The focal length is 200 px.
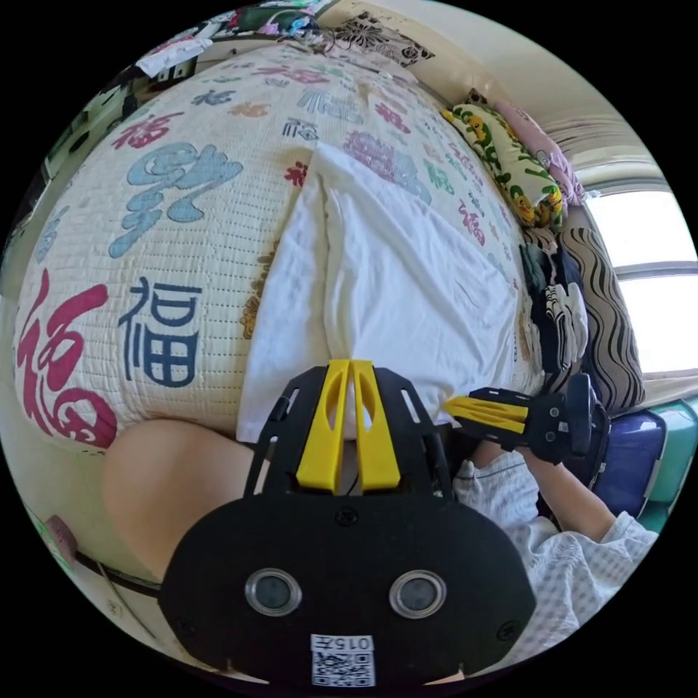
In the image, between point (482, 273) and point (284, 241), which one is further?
point (482, 273)

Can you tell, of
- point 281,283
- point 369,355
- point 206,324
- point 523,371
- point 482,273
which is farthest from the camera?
point 523,371

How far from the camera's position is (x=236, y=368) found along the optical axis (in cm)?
16.0

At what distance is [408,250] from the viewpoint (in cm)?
24.9

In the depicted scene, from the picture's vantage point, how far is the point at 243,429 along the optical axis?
16.4 centimetres

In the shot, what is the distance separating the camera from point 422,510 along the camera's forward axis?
0.05 m

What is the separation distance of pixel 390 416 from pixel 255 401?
132 millimetres

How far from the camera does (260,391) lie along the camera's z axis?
16.7 cm

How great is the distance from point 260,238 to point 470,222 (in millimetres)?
497

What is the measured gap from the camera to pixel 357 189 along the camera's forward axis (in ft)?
0.69

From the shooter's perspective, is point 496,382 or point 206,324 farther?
point 496,382

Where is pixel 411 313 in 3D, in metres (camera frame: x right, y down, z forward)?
(0.077, -0.054, 0.256)

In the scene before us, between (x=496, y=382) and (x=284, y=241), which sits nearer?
(x=284, y=241)

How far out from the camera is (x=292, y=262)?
7.26 inches

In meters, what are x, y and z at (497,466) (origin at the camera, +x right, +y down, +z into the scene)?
(0.321, 0.245, 0.343)

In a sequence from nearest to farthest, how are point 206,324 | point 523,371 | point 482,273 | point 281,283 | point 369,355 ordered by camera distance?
1. point 206,324
2. point 281,283
3. point 369,355
4. point 482,273
5. point 523,371

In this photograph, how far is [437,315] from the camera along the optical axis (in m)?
0.28

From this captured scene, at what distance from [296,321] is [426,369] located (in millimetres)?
185

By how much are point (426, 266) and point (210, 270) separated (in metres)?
0.27

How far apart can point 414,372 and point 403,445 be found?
0.20 metres

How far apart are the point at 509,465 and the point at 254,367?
518 mm

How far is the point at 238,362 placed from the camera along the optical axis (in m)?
0.16

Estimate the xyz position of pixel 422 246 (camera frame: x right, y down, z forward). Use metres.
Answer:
(0.105, -0.163, 0.271)
